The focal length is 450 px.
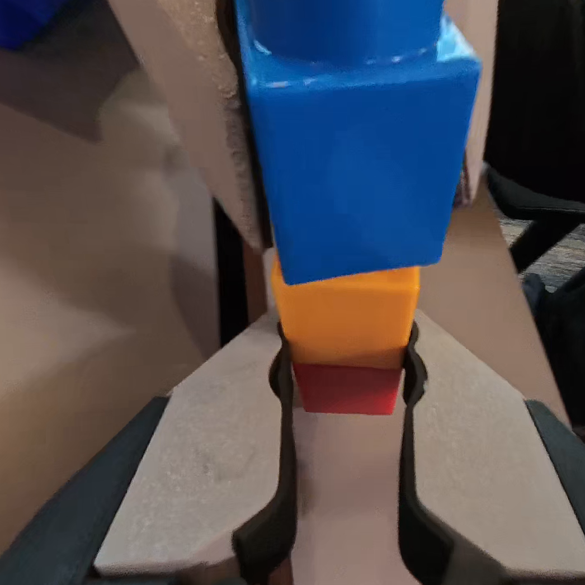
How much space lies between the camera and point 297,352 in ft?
0.379

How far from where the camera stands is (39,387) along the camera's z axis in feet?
0.509

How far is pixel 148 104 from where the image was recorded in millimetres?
237

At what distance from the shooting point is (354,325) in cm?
10.2

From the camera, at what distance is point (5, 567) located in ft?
0.210

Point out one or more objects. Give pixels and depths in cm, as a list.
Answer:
- blue block (353, 160): 6.8 cm
- red block (344, 389): 12.9 cm
- orange block (344, 316): 10.0 cm

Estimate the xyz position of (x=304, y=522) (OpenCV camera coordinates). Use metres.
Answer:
(0.005, 0.083, 0.153)

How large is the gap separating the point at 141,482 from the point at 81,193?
0.503 ft

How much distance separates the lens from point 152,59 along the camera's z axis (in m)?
0.086

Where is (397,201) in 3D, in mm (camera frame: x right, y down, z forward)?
(18, -14, 74)

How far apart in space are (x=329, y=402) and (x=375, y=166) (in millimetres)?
87

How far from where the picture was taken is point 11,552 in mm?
66

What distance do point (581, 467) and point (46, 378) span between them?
6.16 inches

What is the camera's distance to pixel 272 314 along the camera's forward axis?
124 millimetres
